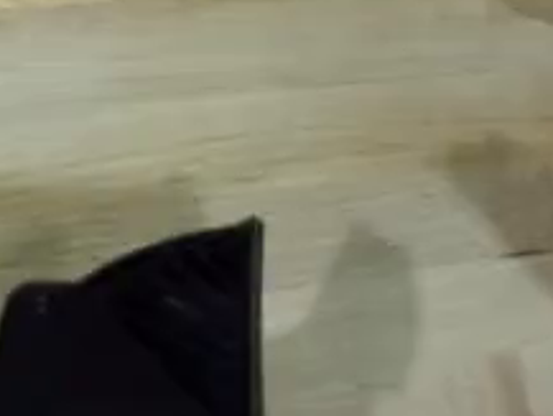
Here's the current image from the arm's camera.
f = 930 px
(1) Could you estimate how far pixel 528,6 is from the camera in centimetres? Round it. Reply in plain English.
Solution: Pixel 528,6 appears at a camera distance of 48 centimeters.
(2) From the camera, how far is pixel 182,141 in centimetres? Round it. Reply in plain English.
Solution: The camera is separated from pixel 182,141 by 42 centimeters.
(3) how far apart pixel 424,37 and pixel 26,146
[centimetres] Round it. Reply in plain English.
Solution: As the crow flies, pixel 424,37 to pixel 26,146 is 20 centimeters.
